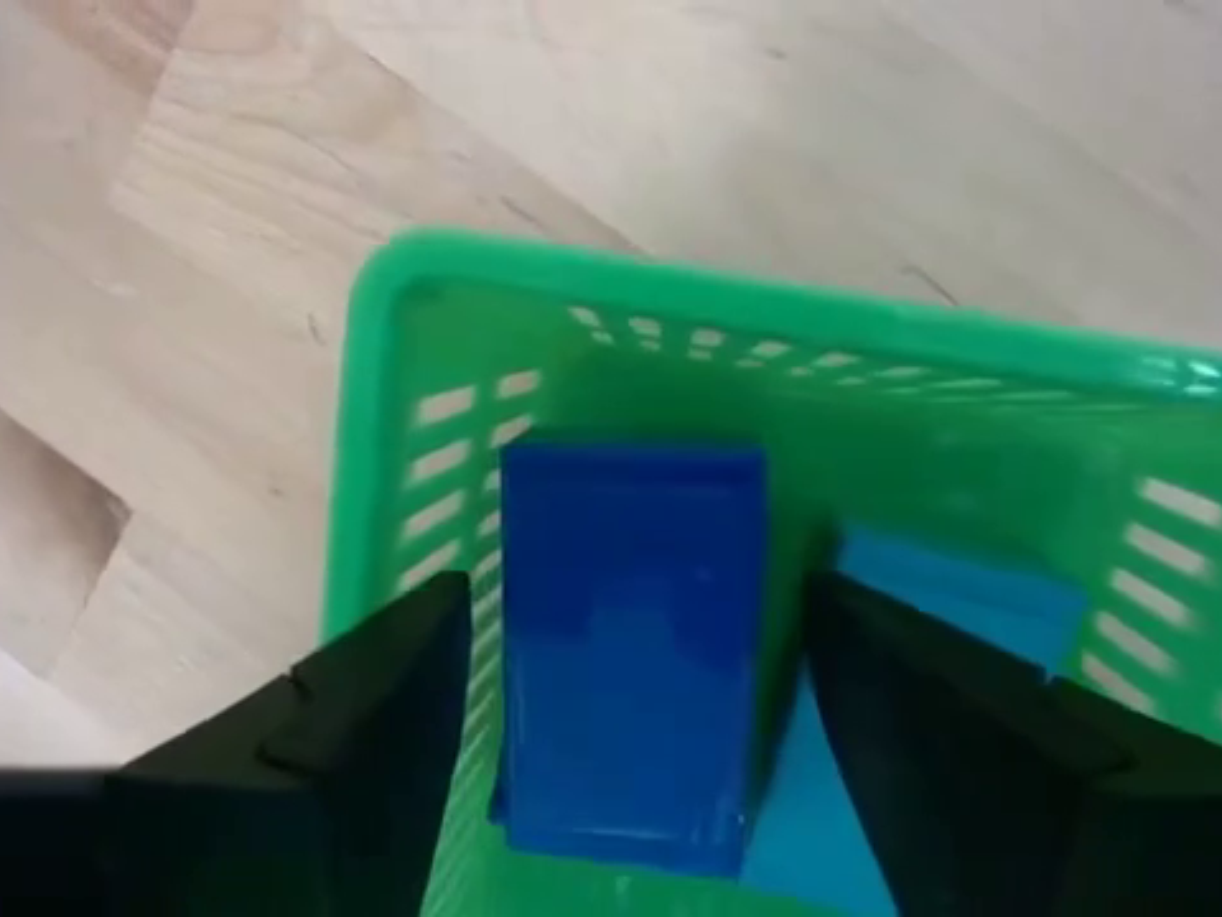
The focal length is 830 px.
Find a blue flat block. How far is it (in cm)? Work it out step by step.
Pixel: (627, 635)
Edge pixels: (504, 652), (756, 659)
Apparent size = √((756 - 504)² + (659 - 652)²) = 252 px
Real size ≈ 3.3 cm
Depth = focal length · real size / apparent size = 830 · 3.3 / 252 = 10.9 cm
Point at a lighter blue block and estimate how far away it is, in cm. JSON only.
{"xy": [971, 607], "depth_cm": 11.9}
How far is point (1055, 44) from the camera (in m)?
0.119
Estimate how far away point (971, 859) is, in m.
0.070
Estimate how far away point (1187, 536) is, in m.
0.129
